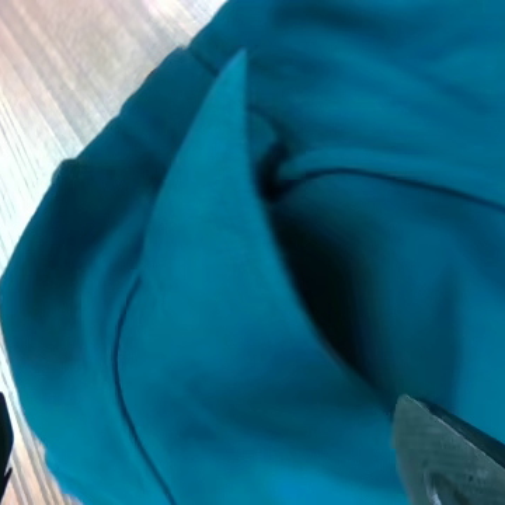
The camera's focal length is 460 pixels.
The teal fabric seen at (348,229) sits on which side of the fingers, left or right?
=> Right
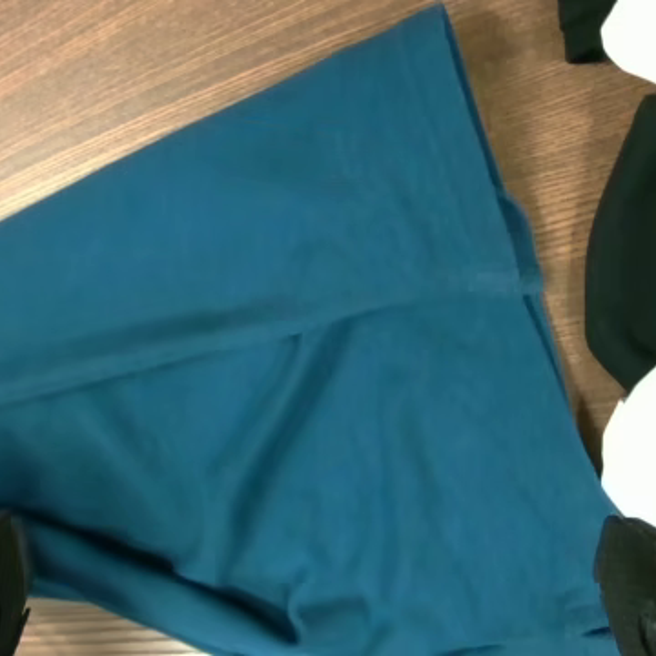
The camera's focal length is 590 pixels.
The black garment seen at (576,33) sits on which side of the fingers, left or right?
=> Right
